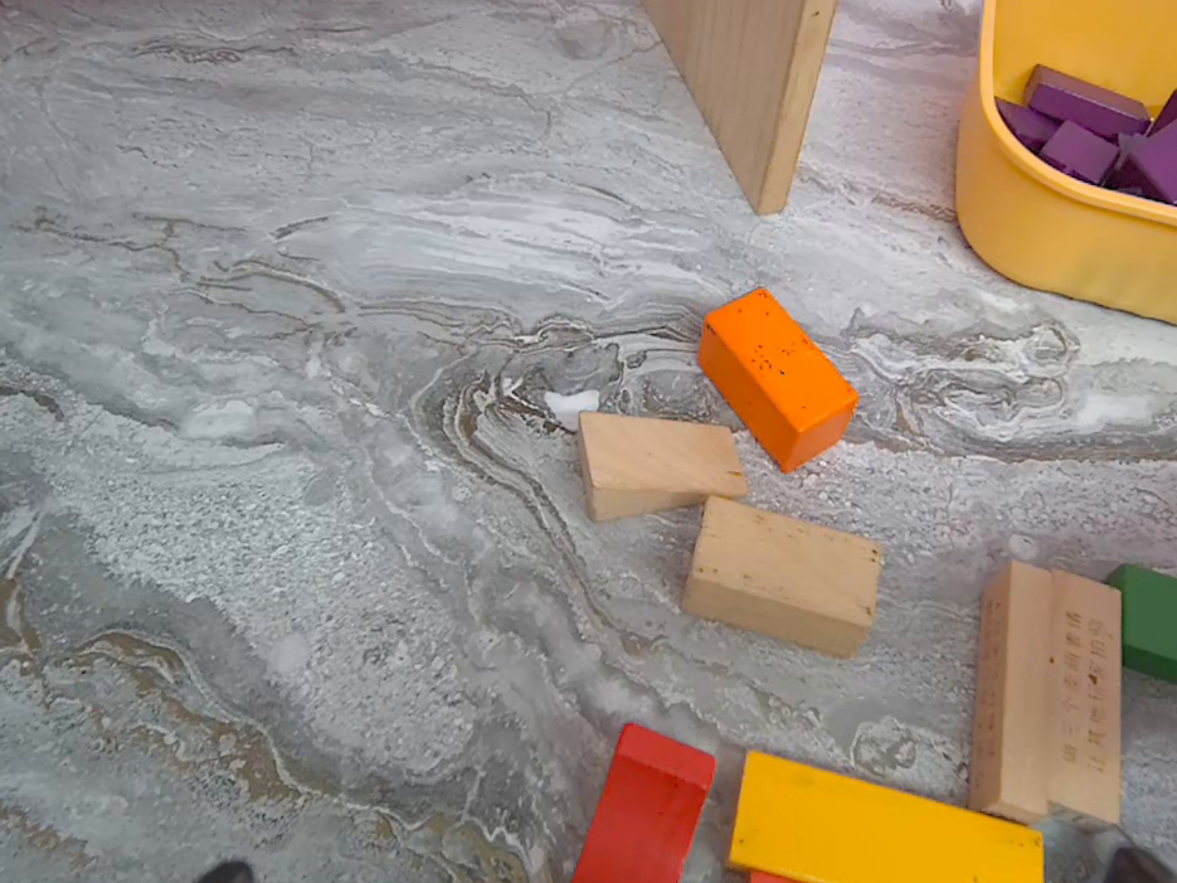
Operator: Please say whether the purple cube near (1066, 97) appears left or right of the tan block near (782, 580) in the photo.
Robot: Right
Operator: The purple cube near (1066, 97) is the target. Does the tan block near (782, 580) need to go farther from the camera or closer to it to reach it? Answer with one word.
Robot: Farther
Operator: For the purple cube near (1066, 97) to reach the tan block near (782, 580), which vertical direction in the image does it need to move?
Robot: Down
